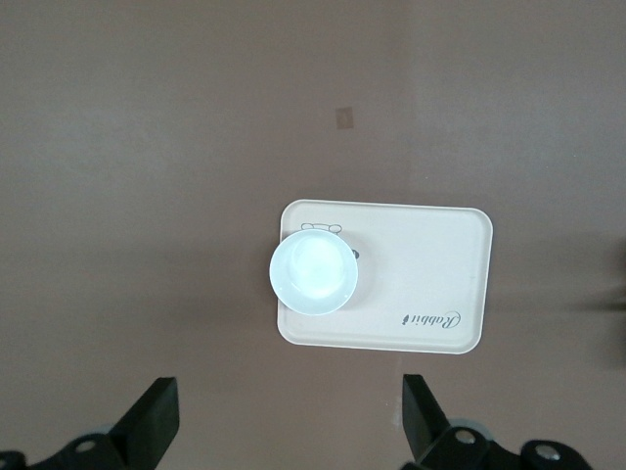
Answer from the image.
Tell me if the bowl @ (314,271) is wider than 20 cm.
No
For this image, determine the depth of the bowl @ (314,271). (Unit: cm) Tell me briefly.
It's 54.8 cm away.
